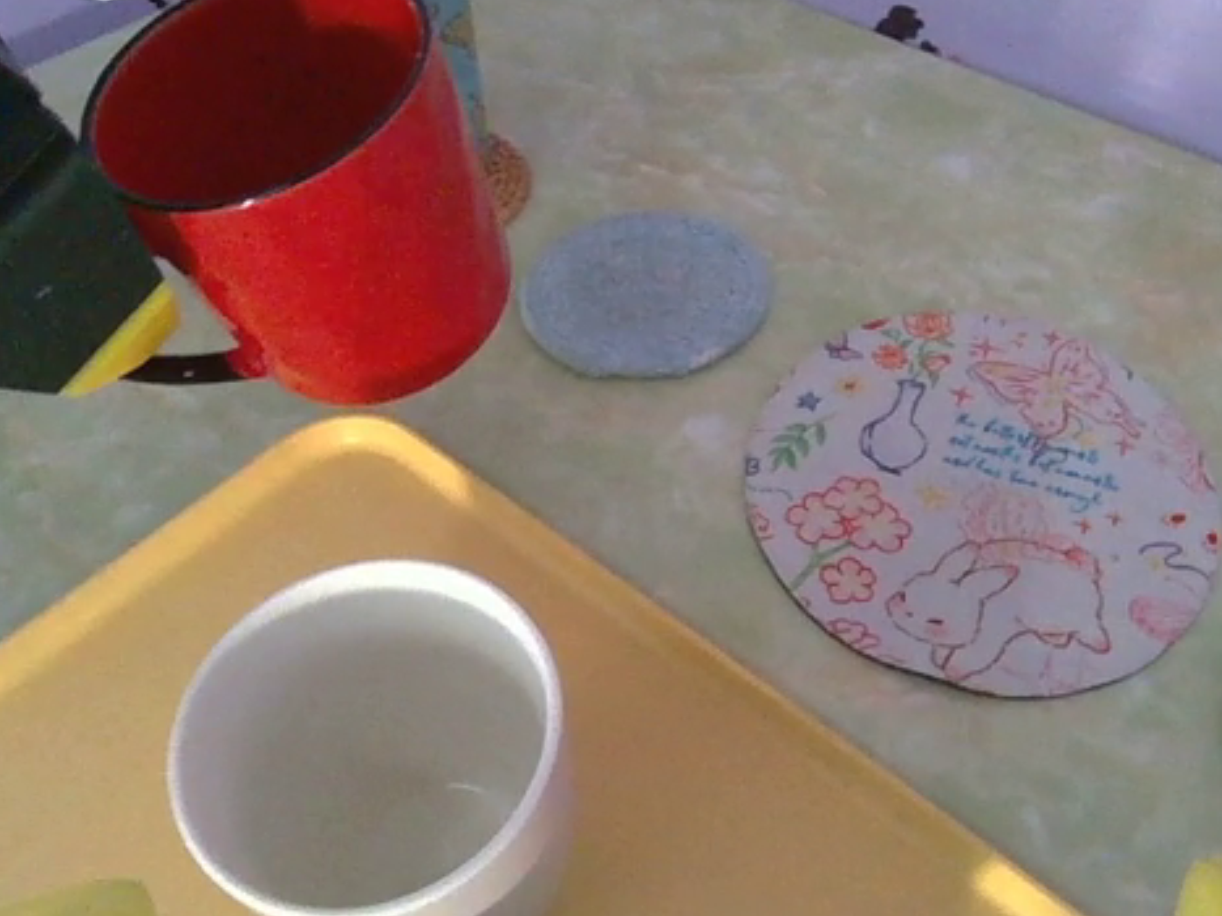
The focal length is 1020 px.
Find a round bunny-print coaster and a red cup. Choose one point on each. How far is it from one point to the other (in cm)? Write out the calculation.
Round bunny-print coaster: pixel (982, 503), depth ~ 37.2 cm
Red cup: pixel (278, 132), depth ~ 28.9 cm
Difference across the image ~ 25.0 cm
Depth difference = 37.2 - 28.9 = 8.3 cm
Distance = sqrt(difference across the image**2 + depth difference**2) = sqrt(25.0**2 + 8.3**2) = 26.3 cm
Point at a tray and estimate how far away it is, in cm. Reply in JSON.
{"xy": [726, 812], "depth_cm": 30.2}
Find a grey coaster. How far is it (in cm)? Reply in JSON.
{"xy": [637, 294], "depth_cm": 44.1}
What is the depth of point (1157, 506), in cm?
37.0
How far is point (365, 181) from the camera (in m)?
0.229
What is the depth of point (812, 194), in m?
0.491
